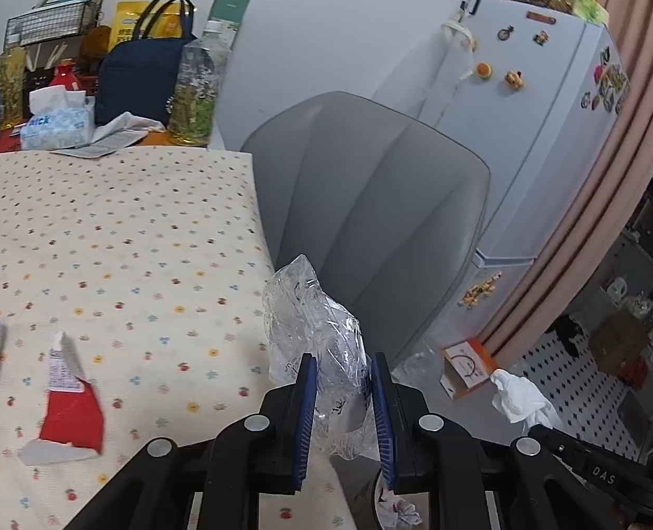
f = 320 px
[request] Between pixel x=416, y=272 and the dotted tablecloth at pixel x=122, y=240, which is nearer the lens? Answer in a sentence.
[reply] The dotted tablecloth at pixel x=122, y=240 is nearer.
[request] What is the distance between the camera and the white fridge at pixel x=541, y=104 in cm? Tell me briefly.
[reply] Looks like 68.2 cm.
[request] I need the actual distance from the dotted tablecloth at pixel x=122, y=240 to the navy bag at pixel x=143, y=78, not the on-screen one. Answer in cm. Tell me briefly.
[reply] Close to 40.1 cm.
[request] Say the depth of the navy bag at pixel x=143, y=78. Answer in cm. Answer in a sentence.
[reply] It's about 46.1 cm away.
[request] camera to the grey chair at pixel x=368, y=198 distance pls
Answer in cm. Tell me briefly.
[reply] About 56.7 cm from the camera.
[request] Which object, pixel x=323, y=87 or pixel x=513, y=453, has more distance to the camera? Answer in a sentence.
[reply] The farther one is pixel x=323, y=87.
[request] How far does pixel x=460, y=354 lie from the point of view of this shot in cm? Answer in a sentence.
[reply] The camera is 125.5 cm from pixel x=460, y=354.
